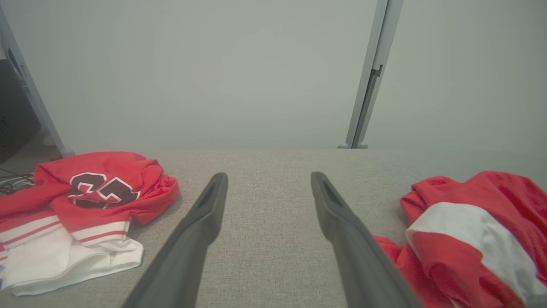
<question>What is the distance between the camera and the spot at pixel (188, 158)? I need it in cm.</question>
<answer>About 40.3cm</answer>
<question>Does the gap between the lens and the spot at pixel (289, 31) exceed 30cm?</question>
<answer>Yes</answer>
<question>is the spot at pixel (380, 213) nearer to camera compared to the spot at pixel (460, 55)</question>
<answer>Yes</answer>
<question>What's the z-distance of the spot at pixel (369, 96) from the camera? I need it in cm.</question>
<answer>About 69.2cm</answer>
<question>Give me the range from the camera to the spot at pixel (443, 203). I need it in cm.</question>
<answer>About 19.3cm</answer>
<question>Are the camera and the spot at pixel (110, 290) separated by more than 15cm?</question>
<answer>Yes</answer>
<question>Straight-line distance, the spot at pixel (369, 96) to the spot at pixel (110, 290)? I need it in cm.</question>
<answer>About 76.8cm</answer>
